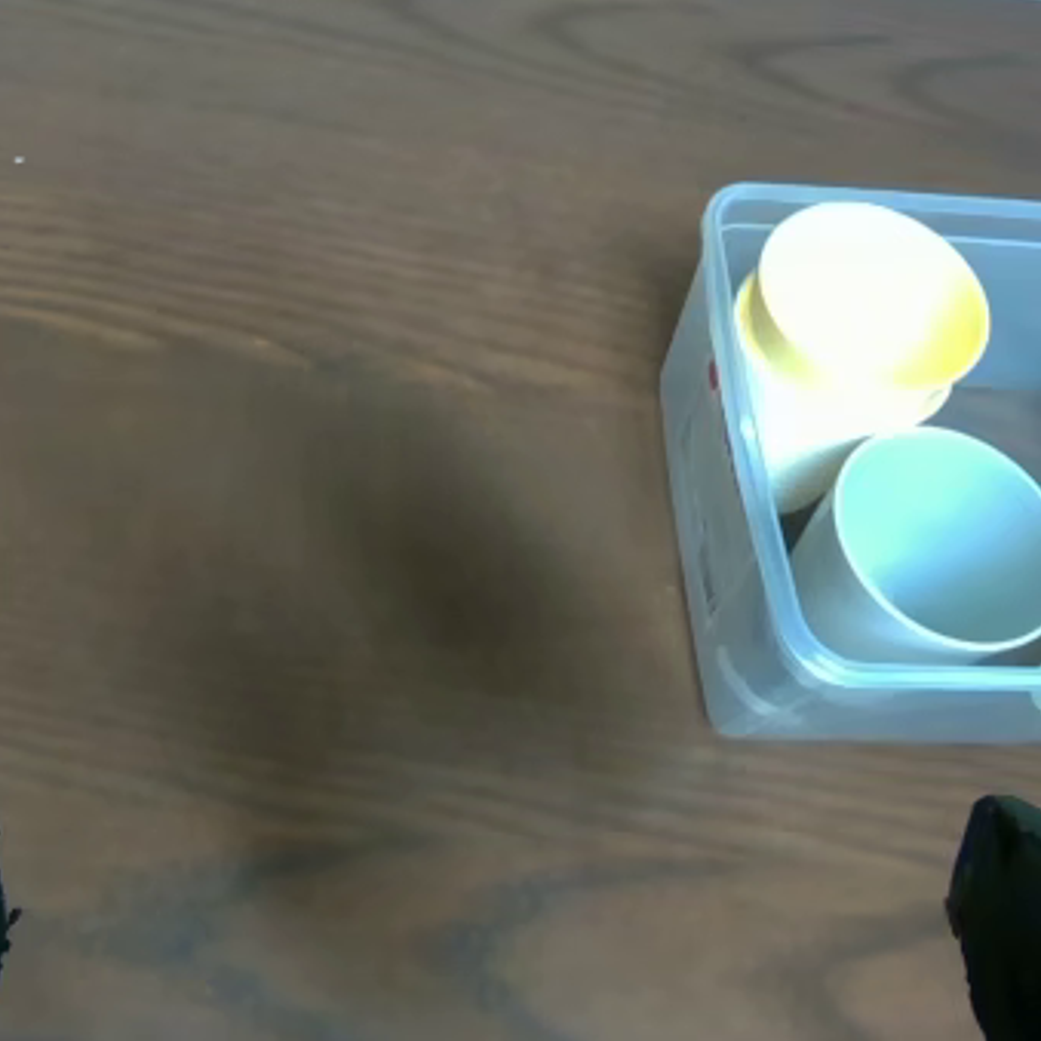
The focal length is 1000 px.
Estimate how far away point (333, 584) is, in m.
0.371
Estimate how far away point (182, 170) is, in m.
0.457
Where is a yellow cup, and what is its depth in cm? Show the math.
Location: (870, 305)
Edges: (751, 291), (988, 299)
Apparent size = sqrt((988 - 751)^2 + (299 - 291)^2) = 237 px
Real size: about 7.8 cm
Depth = focal length * real size / apparent size = 1000 * 7.8 / 237 = 32.9 cm
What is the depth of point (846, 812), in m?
0.353
